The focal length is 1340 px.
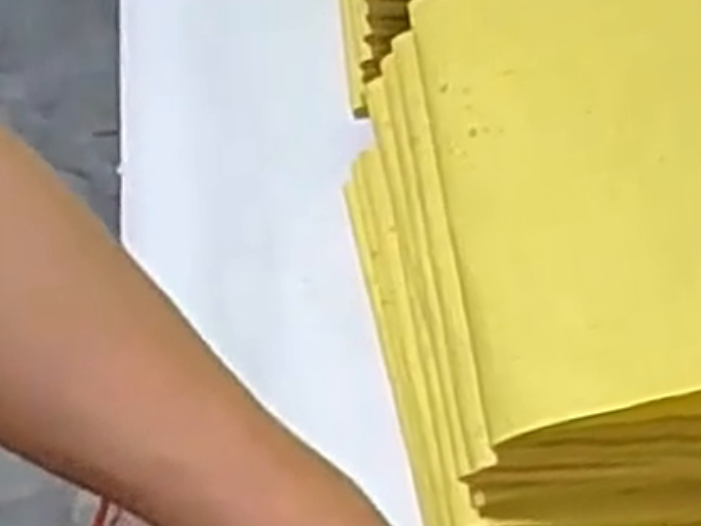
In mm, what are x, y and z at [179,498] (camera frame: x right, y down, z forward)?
(-42, 57, 330)

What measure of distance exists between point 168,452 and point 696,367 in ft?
0.455

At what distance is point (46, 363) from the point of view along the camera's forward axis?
12.49 inches

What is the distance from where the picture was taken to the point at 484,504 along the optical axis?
40.4 centimetres

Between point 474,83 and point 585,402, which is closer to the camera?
point 585,402

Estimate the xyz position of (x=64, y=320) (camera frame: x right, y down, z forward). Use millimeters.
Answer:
(-69, 14, 323)

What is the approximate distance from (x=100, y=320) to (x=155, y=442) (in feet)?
0.109

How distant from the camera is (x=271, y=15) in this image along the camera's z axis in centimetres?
67.0

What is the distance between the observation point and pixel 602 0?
43.1 centimetres

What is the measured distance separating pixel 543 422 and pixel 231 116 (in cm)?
38.9

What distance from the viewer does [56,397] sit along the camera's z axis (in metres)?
0.319

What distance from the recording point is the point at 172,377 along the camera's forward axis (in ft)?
1.115

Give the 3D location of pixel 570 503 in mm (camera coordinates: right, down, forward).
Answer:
(65, 71, 406)

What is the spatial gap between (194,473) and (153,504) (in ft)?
0.054

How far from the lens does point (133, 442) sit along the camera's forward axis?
0.324 metres

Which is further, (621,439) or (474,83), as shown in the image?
(474,83)

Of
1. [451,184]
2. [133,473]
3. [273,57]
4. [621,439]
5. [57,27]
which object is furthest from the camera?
[57,27]

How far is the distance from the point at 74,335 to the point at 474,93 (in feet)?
0.531

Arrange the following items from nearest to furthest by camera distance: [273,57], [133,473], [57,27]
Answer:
[133,473] < [273,57] < [57,27]

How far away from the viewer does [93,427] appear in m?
0.323

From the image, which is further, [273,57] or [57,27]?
[57,27]

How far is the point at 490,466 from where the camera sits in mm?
380
